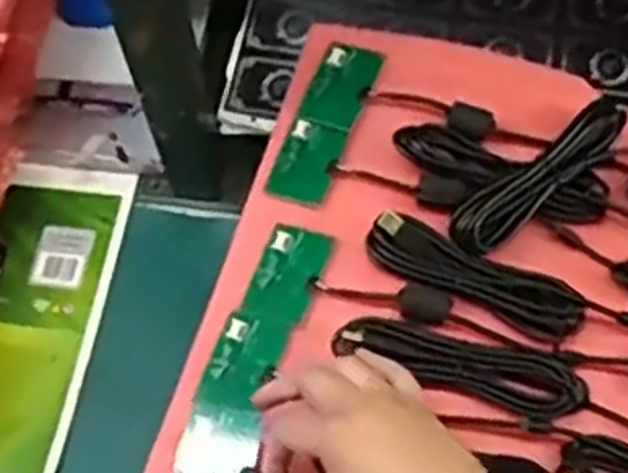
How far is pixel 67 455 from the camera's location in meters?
0.749

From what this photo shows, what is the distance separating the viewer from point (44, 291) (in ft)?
2.680

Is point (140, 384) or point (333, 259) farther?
point (140, 384)

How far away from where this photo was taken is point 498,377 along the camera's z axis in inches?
23.72

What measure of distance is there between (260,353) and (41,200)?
31.3 centimetres

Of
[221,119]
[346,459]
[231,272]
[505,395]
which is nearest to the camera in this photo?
[346,459]

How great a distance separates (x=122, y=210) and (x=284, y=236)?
22.5 cm

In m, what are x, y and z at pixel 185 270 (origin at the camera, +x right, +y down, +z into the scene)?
(-0.106, 0.028, 0.808)

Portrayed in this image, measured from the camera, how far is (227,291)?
0.663 metres

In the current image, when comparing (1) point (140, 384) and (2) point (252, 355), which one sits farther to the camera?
(1) point (140, 384)

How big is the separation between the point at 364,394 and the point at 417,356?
90 millimetres

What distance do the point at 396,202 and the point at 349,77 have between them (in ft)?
0.349

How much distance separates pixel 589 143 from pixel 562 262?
3.19 inches

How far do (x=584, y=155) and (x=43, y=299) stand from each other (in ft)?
1.478

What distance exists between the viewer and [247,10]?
0.902 metres

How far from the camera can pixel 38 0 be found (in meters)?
0.840

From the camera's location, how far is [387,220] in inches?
25.11

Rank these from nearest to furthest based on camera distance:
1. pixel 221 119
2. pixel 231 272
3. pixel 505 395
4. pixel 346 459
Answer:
1. pixel 346 459
2. pixel 505 395
3. pixel 231 272
4. pixel 221 119

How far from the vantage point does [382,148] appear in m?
0.687

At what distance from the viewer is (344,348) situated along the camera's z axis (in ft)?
1.992

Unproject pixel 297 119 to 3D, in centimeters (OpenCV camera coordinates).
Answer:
(-1.2, -8.3, 70.3)

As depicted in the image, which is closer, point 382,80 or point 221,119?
point 382,80

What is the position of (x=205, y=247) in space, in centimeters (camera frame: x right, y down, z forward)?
(-9.1, 1.0, 81.4)
